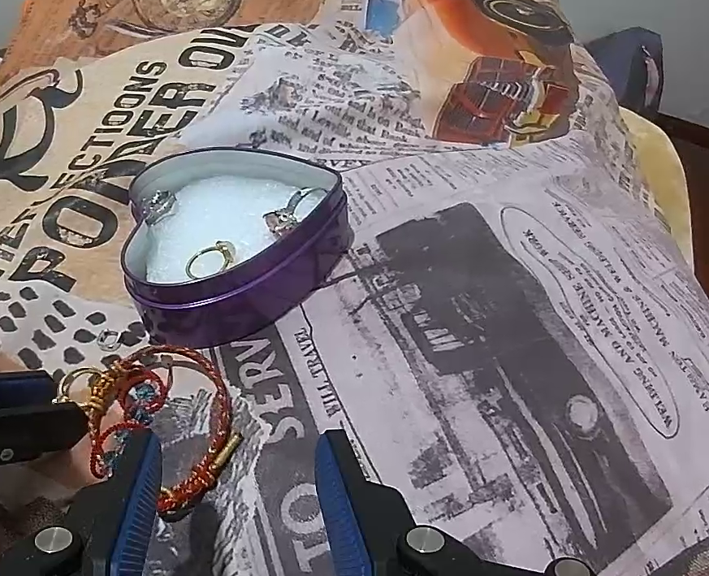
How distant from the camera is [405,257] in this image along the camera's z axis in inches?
8.76

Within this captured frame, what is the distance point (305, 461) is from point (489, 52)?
49.1cm

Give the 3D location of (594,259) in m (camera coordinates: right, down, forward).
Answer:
(0.118, -0.015, 0.224)

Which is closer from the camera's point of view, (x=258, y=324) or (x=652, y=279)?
(x=258, y=324)

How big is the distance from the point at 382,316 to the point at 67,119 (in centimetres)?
26.0

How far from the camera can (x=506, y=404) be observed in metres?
0.17

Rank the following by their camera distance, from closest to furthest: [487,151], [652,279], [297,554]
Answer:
[297,554] < [652,279] < [487,151]

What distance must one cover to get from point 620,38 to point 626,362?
4.384 feet

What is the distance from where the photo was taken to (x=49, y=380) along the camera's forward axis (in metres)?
0.16

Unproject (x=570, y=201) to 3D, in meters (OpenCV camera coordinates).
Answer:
(0.121, -0.048, 0.256)

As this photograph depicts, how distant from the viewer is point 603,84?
1.511ft

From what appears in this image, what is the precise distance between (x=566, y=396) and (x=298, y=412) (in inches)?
3.88

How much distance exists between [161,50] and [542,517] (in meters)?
0.38

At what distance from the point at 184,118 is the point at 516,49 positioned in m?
0.40

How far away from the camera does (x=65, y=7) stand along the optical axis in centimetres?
49.0

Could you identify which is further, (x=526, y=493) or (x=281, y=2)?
(x=281, y=2)

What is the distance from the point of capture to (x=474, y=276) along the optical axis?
21.4 centimetres

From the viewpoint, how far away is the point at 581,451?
15.5cm

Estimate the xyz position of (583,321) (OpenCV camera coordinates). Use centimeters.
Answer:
(9.9, 1.2, 19.8)

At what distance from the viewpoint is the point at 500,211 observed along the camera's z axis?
242mm

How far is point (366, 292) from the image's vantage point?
210 mm

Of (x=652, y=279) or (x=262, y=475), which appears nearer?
(x=262, y=475)

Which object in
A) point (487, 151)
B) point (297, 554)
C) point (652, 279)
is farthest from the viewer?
point (487, 151)
